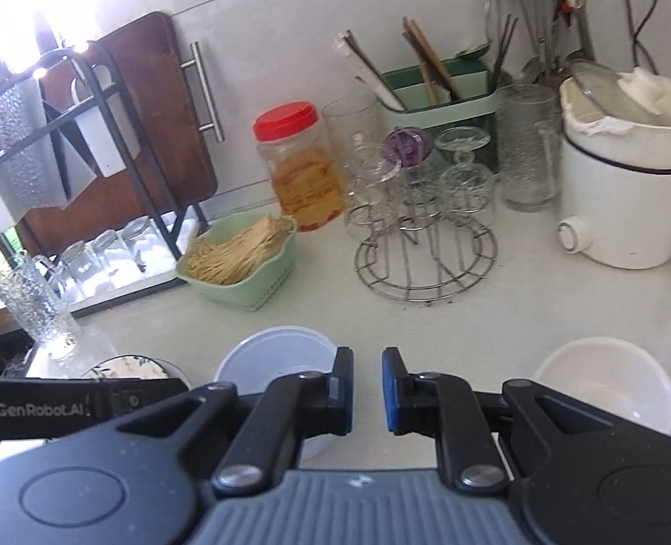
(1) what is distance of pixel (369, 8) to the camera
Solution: 49.6 cm
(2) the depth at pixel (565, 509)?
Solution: 4.4 cm
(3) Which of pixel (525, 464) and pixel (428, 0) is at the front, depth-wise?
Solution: pixel (525, 464)
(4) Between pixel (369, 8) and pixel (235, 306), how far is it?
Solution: 44.9 cm
